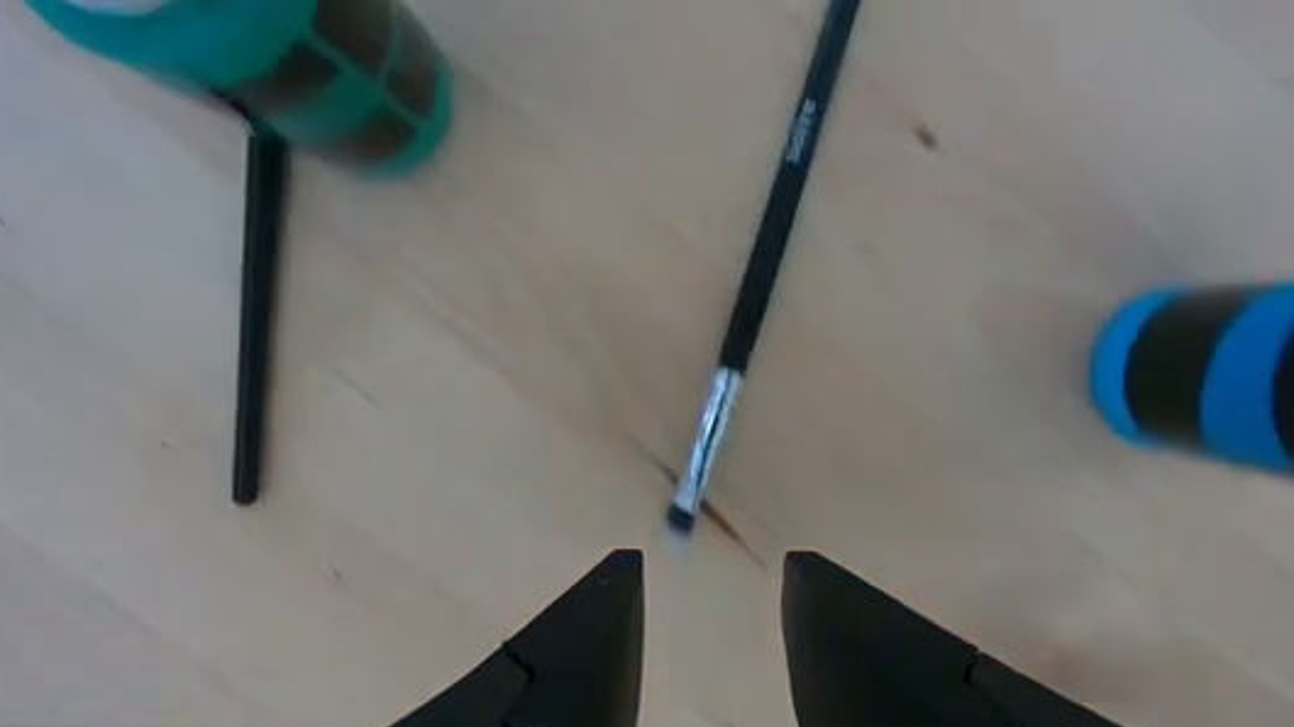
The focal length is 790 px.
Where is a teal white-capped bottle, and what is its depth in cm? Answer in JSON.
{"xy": [328, 64], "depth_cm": 11.0}
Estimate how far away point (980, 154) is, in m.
0.158
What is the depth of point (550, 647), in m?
0.074
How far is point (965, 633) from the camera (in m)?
0.174
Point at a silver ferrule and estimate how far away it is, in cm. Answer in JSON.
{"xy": [723, 386], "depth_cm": 16.6}
